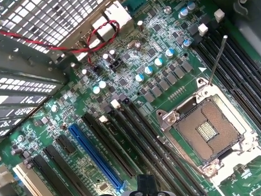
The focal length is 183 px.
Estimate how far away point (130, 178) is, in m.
0.20
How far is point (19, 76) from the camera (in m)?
0.14
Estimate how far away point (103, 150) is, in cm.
21.5
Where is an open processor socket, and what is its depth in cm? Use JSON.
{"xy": [207, 129], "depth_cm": 20.1}
